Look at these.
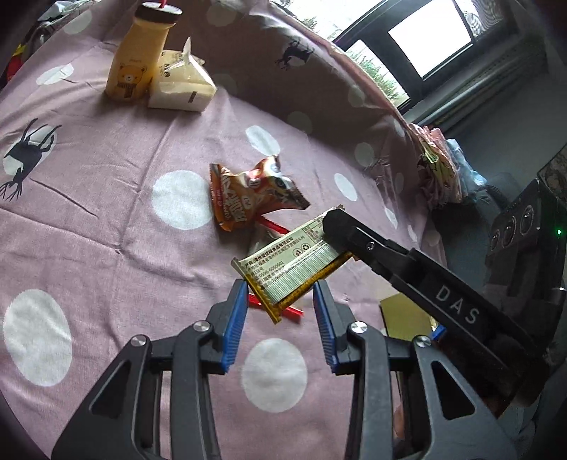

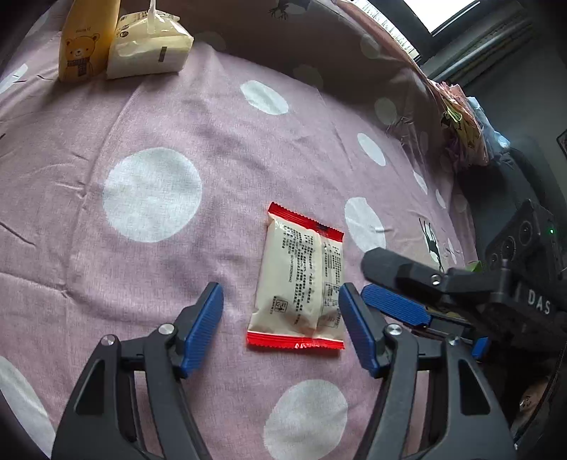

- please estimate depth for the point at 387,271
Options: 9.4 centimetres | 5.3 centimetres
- 9.4 centimetres
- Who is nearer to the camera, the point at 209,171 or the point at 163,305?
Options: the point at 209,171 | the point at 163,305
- the point at 163,305
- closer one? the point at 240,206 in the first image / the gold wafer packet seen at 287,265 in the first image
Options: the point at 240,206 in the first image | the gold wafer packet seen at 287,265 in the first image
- the gold wafer packet seen at 287,265 in the first image
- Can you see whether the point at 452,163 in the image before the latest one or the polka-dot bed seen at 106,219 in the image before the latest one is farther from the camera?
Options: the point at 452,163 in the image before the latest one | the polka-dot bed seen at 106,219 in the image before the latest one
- the point at 452,163 in the image before the latest one
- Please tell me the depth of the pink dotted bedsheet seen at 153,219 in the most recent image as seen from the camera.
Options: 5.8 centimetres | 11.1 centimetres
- 11.1 centimetres
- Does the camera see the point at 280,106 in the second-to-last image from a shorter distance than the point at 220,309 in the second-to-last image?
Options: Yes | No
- No
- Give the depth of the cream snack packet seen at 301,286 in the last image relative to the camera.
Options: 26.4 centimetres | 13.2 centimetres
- 13.2 centimetres
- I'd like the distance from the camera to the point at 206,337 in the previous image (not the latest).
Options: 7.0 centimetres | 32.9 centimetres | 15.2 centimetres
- 7.0 centimetres
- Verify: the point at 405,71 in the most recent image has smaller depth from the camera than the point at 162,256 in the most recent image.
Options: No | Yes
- No
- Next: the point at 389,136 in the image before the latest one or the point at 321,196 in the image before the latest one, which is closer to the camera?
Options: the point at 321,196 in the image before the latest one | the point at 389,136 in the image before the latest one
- the point at 321,196 in the image before the latest one
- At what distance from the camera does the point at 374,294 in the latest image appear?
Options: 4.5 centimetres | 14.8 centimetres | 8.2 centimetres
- 14.8 centimetres
